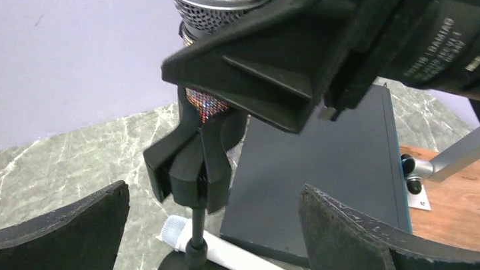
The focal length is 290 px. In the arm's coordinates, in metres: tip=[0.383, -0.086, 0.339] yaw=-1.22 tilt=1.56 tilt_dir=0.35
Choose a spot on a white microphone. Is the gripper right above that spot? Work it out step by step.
White microphone: at (227, 254)
Where the gripper would land: (212, 194)
Offset right in the image ≈ 0.037 m
Offset up in the image ≈ 0.066 m, after correcting for the viewing angle (in raw pixels, the point is below the landing spot)
Image right, in the arm's axes = (cos(yaw), sin(yaw)) = (cos(-1.22), sin(-1.22)) = (0.344, -0.939)
Image up, in the arm's axes = (-sin(yaw), cos(yaw)) = (0.939, 0.344)
Move = offset right · image right + offset up · image up = 0.037 · (0.344, -0.939) + 0.066 · (0.939, 0.344) = (0.075, -0.012) m
Goal = tip + move = (0.383, -0.086) + (0.075, -0.012) = (0.458, -0.098) m
Distance to move = √(0.075² + (-0.012)²) = 0.076 m
Lined up (within 0.02 m)? 0.076 ≥ 0.02, so no
